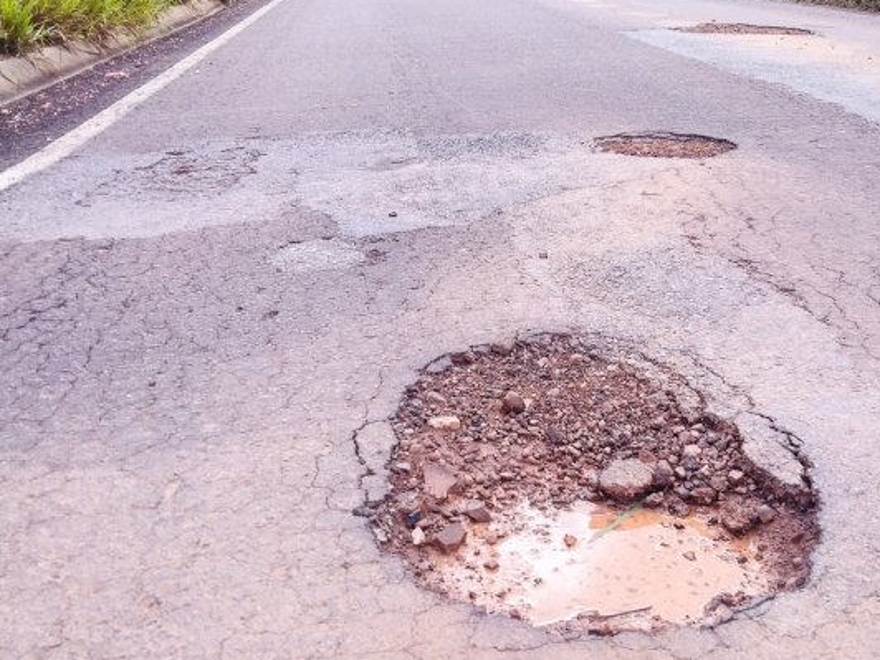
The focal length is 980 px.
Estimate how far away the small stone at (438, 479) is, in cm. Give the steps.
Edges: (439, 463), (439, 500)
True span ≈ 7.8 cm
Span in pixels = 500 - 463 = 37 px
Distance = focal length · true span / span in pixels = 980 · 7.8 / 37 = 206.6 cm
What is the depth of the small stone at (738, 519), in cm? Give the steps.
Edges: (717, 517), (758, 517)
True span ≈ 8.2 cm
Span in pixels = 758 - 717 = 41 px
Distance = focal length · true span / span in pixels = 980 · 8.2 / 41 = 196.0 cm
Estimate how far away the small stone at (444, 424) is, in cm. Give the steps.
Edges: (427, 422), (460, 422)
True span ≈ 7.7 cm
Span in pixels = 460 - 427 = 33 px
Distance = focal length · true span / span in pixels = 980 · 7.7 / 33 = 228.7 cm
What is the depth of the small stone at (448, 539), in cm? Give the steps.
Edges: (434, 537), (465, 537)
True span ≈ 6.0 cm
Span in pixels = 465 - 434 = 31 px
Distance = focal length · true span / span in pixels = 980 · 6.0 / 31 = 189.7 cm
